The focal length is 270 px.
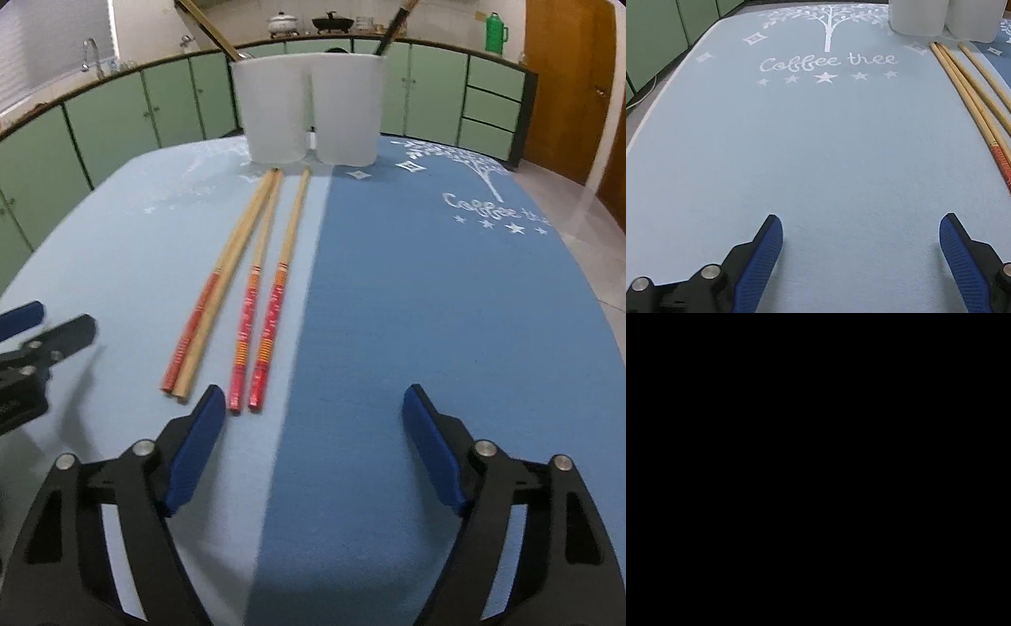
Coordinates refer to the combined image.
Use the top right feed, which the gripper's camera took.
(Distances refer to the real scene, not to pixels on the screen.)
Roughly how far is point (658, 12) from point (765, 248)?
157.0 centimetres

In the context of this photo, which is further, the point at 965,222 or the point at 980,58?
the point at 980,58

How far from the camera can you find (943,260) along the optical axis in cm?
11.5

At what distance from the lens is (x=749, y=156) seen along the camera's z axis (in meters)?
0.172

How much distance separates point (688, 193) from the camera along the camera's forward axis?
0.157m

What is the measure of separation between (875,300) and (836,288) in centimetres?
1.9

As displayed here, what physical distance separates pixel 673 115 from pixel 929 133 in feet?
0.698

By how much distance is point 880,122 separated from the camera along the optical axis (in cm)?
18.1

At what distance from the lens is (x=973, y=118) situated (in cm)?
17.7

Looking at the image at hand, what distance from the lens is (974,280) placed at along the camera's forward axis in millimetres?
70

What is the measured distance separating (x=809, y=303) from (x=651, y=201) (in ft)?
0.406

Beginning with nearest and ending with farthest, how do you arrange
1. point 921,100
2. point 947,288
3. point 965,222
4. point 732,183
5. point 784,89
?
point 947,288
point 965,222
point 732,183
point 921,100
point 784,89

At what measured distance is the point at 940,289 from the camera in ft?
0.345

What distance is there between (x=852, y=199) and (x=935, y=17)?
0.784 feet

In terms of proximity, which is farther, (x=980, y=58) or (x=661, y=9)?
(x=661, y=9)

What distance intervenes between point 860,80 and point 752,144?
0.105 metres

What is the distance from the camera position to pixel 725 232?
13.8cm

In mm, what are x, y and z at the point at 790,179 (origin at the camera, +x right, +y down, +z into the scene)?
(-16, 14, 157)

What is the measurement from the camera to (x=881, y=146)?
0.548ft

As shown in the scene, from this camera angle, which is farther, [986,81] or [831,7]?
[831,7]

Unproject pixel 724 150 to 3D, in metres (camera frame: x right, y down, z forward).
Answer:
(-0.066, -0.003, 0.178)

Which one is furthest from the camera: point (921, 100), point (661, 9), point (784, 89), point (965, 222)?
point (661, 9)

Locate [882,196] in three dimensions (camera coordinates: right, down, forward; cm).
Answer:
(3.5, 2.2, 14.4)
